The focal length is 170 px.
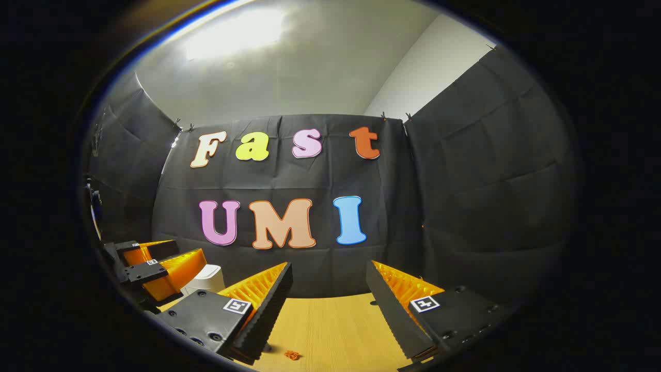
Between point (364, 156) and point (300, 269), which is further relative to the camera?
point (364, 156)

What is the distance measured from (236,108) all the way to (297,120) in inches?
81.14

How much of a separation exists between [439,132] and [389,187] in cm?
57.8

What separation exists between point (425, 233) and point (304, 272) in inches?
30.33

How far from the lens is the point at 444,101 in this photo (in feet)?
2.467

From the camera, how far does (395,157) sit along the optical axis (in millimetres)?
1033

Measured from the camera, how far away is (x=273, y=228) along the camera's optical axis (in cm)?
83.2

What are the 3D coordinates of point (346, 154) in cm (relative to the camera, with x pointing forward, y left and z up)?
(99.9, -12.1, 33.4)

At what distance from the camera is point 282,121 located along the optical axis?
3.441 ft

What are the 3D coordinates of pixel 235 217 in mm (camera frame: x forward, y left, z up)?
(829, 494, -95)

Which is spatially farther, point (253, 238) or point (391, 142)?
point (391, 142)

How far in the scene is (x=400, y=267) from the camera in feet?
2.771

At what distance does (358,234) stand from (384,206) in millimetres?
239

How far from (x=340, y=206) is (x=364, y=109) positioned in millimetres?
2592

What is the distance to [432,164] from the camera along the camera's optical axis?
93.2 centimetres

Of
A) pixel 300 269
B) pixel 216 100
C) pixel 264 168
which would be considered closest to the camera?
pixel 300 269

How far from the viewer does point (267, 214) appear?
84.8 centimetres

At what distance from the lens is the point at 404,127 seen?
1203 millimetres

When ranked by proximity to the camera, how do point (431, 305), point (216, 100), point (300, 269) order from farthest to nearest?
point (216, 100) > point (300, 269) > point (431, 305)

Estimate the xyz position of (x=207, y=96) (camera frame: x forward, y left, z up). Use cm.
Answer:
(164.3, 188.9, 190.1)

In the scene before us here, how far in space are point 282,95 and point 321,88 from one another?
61.7 centimetres

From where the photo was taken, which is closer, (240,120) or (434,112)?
(434,112)

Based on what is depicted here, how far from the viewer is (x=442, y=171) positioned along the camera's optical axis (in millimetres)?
852
